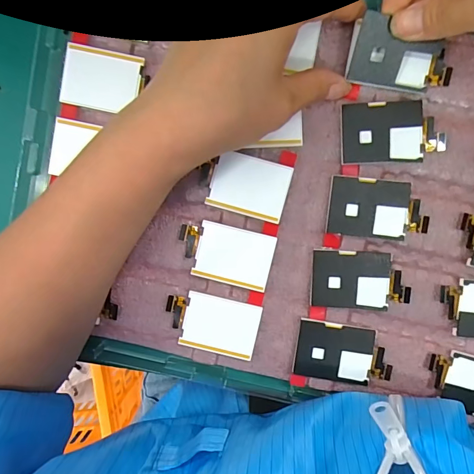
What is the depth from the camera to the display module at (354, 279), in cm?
22.7
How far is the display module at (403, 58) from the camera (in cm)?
20.9
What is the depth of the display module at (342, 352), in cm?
23.0
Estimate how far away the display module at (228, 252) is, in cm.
23.0
